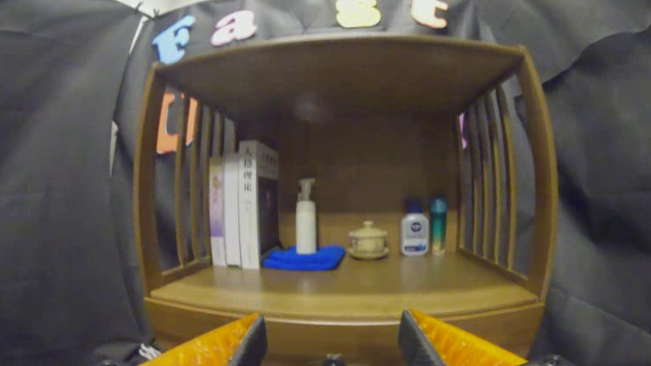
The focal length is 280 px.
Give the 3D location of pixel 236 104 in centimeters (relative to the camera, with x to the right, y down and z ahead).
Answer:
(-18.6, -19.4, 55.3)

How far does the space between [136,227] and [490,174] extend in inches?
22.89

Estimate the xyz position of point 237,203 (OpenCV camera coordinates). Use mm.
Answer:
(-164, 42, 507)

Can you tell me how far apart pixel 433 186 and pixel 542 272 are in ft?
1.262

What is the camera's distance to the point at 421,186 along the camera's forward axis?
0.632 meters

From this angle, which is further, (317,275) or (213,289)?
(317,275)

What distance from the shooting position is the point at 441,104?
1.803ft

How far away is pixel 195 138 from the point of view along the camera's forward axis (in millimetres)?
490

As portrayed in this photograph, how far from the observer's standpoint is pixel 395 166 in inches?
25.31

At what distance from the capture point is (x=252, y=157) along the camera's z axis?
0.511 m

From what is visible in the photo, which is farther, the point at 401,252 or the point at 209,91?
the point at 401,252

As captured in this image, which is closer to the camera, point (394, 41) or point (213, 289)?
point (394, 41)

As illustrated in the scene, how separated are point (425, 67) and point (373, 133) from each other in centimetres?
28.2

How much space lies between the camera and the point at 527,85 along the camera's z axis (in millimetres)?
301

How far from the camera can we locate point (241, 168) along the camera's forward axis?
0.510 m

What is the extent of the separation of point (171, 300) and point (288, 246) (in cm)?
36.6

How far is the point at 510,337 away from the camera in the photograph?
0.787 feet
